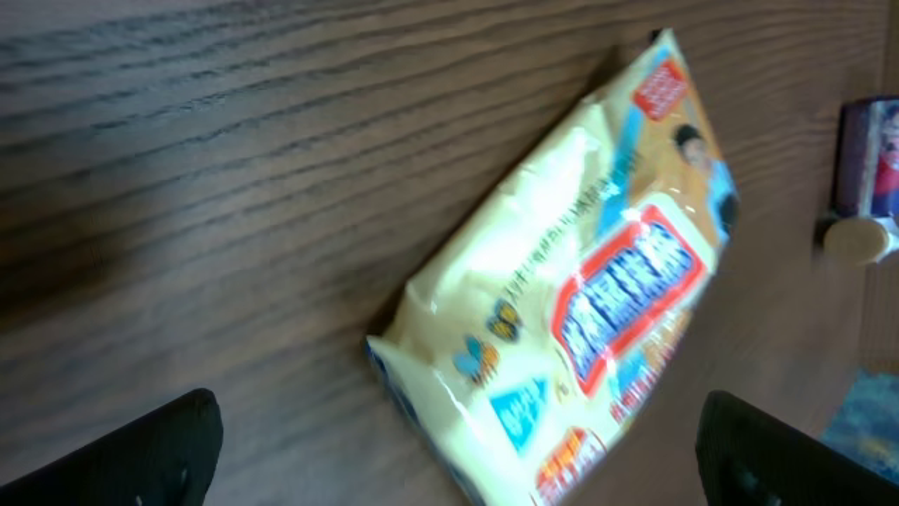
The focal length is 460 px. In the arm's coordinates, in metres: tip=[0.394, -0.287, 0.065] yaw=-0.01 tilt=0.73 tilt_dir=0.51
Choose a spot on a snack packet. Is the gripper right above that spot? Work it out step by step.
Snack packet: at (520, 353)
Where the gripper would land: (311, 331)
Offset right in the image ≈ 0.066 m
Offset up in the image ≈ -0.012 m
Image right, in the arm's axes = (cos(yaw), sin(yaw)) = (cos(-0.01), sin(-0.01)) = (1.000, -0.010)
Image up, in the arm's axes = (-sin(yaw), cos(yaw)) = (0.010, 1.000)
Move = offset right × image right + offset up × image up = 0.066 × (1.000, -0.010) + (-0.012) × (0.010, 1.000) = (0.066, -0.013) m
Goal = tip + move = (0.394, -0.287) + (0.066, -0.013) = (0.460, -0.300) m
Length of the move = √(0.066² + (-0.013)²) = 0.067 m
Lined up (within 0.02 m)? 0.067 ≥ 0.02, so no
